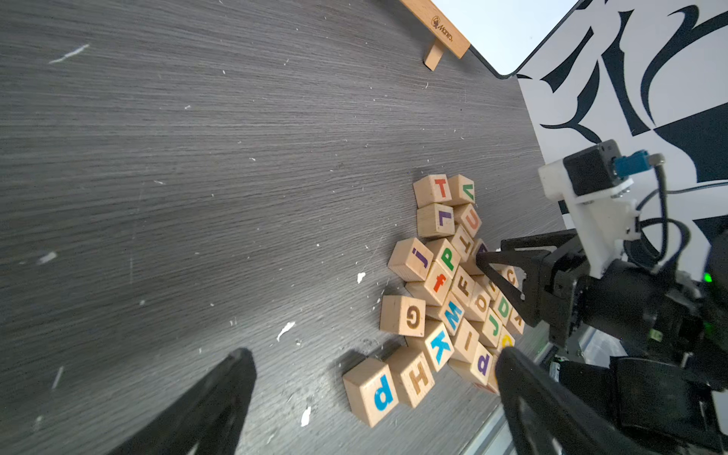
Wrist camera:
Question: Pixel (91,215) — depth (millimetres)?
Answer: Around 148 millimetres.

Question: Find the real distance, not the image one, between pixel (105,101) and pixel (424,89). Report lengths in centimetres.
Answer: Around 33.8 centimetres.

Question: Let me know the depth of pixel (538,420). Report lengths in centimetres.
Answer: Close to 7.6 centimetres.

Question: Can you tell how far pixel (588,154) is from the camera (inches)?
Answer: 7.2 inches, roughly.

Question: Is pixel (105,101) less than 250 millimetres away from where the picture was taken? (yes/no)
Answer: Yes

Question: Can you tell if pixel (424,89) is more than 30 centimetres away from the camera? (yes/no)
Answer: Yes

